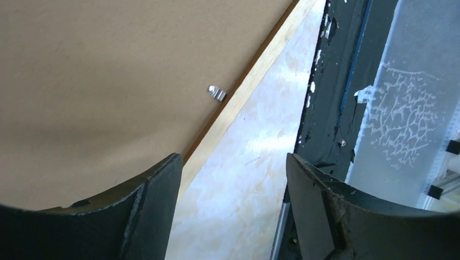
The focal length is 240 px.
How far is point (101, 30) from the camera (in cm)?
13.6
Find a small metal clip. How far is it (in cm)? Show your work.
Location: (216, 92)
Edges: (208, 87), (224, 97)
Apparent span = √((224 - 208)² + (97 - 87)²) = 19 px
Actual span ≈ 1.6 cm
Distance = focal length · actual span / apparent span = 240 · 1.6 / 19 = 20.2 cm
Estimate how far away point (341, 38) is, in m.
0.259
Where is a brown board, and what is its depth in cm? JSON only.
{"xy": [112, 63], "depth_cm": 14.4}
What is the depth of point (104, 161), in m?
0.159
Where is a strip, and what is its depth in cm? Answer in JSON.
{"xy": [267, 53], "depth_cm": 20.0}
